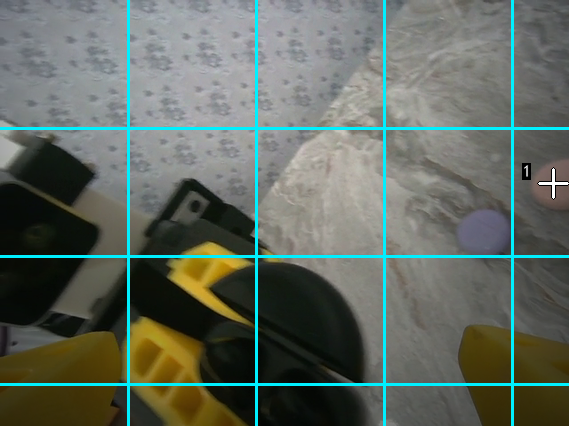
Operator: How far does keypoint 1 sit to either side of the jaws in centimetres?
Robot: Estimate: 24.4 cm right.
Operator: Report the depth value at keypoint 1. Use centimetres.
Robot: Around 31.3 cm.
